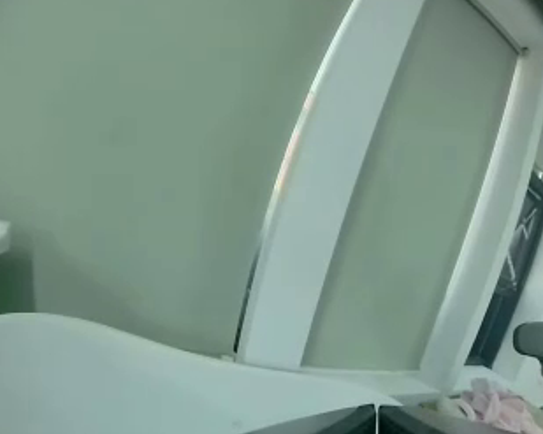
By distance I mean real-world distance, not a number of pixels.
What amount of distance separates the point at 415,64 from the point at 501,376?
86.93 inches

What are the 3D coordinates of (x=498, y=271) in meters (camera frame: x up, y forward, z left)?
(-0.237, 1.016, -1.148)

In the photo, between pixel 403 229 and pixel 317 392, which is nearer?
pixel 317 392

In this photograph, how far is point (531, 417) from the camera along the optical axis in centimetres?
50.8

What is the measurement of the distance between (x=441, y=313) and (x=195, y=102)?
5.010ft

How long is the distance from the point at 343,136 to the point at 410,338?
3.550 ft

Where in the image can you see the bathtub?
(74, 401)

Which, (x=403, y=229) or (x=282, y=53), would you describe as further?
(x=403, y=229)

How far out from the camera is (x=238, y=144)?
1.007 meters

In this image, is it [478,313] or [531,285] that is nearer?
[478,313]

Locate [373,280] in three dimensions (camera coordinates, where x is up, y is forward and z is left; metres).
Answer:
(-0.282, 1.126, -0.453)

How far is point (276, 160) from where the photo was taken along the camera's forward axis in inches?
40.54

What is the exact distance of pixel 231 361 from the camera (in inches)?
38.29

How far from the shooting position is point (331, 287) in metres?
1.097

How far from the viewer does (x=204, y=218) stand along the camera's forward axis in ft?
3.279

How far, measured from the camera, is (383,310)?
1.143 m

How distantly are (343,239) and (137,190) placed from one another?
2.581 ft

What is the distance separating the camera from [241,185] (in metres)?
1.015
